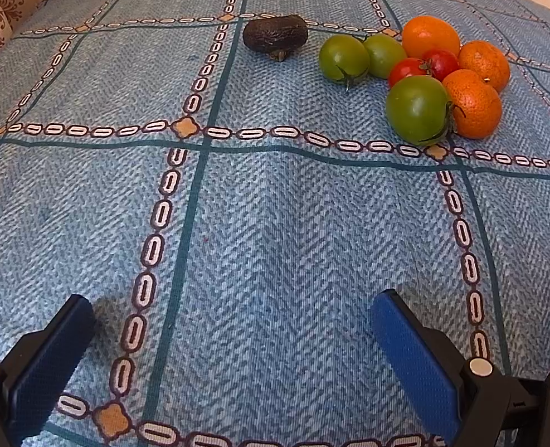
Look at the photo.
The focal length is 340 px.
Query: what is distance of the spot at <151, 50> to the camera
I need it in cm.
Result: 20.4 cm
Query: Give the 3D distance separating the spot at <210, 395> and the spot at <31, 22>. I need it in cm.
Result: 36.8 cm
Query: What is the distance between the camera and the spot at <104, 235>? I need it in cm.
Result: 12.5 cm
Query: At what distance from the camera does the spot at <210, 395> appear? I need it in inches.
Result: 3.8 in
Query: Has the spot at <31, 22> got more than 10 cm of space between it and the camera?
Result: yes
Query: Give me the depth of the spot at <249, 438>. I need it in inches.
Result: 3.6 in
